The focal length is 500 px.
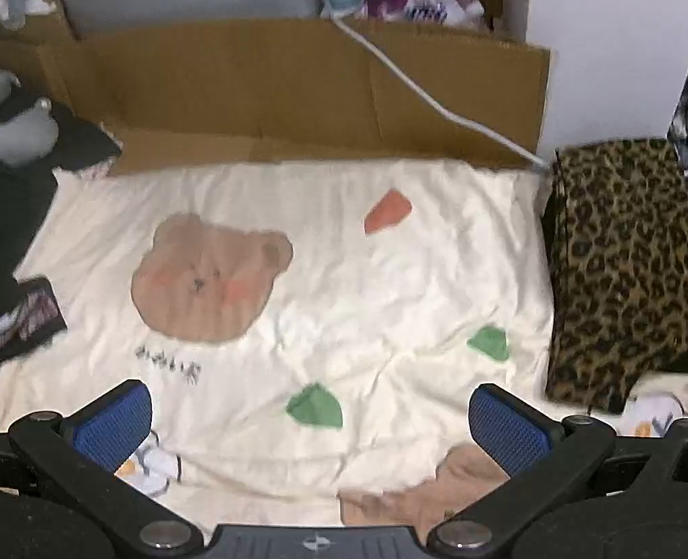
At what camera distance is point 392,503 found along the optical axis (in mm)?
463

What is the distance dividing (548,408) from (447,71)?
1.409ft

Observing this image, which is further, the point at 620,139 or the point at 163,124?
the point at 163,124

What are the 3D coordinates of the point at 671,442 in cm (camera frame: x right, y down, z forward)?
(5.9, 2.9, 7.4)

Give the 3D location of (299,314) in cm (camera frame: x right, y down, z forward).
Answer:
(-5.3, 4.2, 60.4)

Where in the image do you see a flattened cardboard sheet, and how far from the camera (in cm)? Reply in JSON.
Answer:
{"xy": [298, 92], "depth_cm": 73.9}

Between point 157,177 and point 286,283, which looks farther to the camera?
point 157,177

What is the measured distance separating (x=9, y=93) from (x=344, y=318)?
0.82 metres

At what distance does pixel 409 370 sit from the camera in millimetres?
553

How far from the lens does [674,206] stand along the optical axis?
540mm

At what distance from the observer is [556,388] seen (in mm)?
496

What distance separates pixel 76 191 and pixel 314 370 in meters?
0.53

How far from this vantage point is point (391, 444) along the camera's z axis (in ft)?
1.65

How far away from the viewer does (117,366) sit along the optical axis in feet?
1.91

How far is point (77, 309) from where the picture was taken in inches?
25.23

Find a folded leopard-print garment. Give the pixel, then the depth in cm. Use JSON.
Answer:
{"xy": [624, 269], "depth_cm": 51.4}

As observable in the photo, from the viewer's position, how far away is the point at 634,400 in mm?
487

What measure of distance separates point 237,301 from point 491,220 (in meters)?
0.35

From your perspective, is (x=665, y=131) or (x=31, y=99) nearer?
(x=665, y=131)
